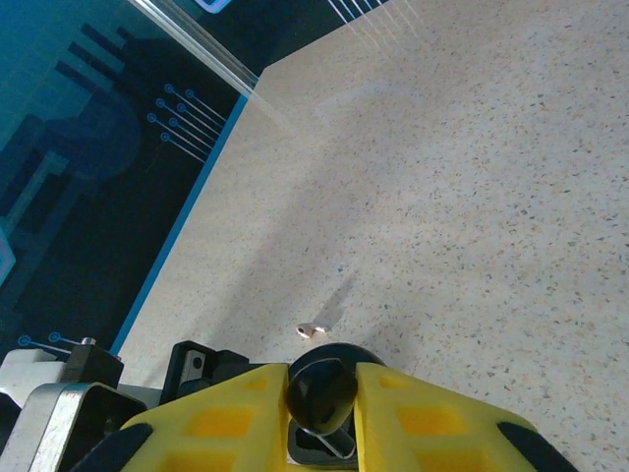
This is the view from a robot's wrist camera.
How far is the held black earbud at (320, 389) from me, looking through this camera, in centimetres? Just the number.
8.2

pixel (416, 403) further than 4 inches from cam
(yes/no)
no

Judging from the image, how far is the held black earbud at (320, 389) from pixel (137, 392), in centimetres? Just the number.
14.0

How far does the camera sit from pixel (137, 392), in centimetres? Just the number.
18.3

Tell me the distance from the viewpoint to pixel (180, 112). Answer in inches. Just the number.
31.8

